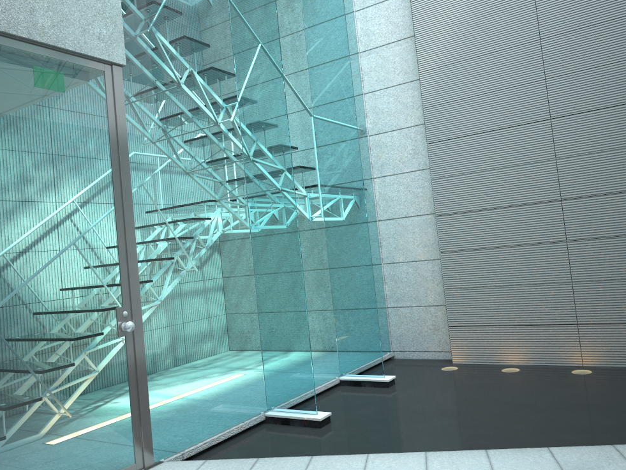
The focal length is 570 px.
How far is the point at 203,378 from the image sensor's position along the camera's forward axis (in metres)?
3.21

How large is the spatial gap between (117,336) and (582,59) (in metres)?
3.71

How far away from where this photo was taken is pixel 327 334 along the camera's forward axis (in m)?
4.35

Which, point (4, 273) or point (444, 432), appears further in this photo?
point (444, 432)

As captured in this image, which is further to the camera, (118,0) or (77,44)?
(118,0)

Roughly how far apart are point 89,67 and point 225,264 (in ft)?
4.42

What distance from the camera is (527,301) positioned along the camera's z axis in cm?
441

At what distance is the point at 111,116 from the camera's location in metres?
2.85

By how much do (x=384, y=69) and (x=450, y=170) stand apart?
3.99 ft

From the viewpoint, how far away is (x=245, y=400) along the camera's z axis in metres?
3.50

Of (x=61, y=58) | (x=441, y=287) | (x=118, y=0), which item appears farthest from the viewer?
(x=441, y=287)

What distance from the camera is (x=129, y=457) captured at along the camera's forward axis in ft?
9.03

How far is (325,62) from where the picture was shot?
4445mm

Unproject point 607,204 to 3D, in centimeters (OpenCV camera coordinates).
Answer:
(213, -22, 410)

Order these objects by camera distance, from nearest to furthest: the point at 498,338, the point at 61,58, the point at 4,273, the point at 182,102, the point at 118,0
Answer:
the point at 4,273 → the point at 61,58 → the point at 118,0 → the point at 182,102 → the point at 498,338

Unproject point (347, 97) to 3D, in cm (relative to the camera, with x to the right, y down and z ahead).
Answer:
(27, -106, 435)

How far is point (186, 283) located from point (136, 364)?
0.53 meters

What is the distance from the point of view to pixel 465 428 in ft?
10.2

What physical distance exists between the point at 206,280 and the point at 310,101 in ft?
6.19

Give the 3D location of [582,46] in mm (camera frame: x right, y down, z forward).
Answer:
(1989, -1388, 4148)

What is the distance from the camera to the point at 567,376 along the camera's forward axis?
13.1 ft

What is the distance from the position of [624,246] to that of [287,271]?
244 cm

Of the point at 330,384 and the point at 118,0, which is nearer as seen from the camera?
the point at 118,0
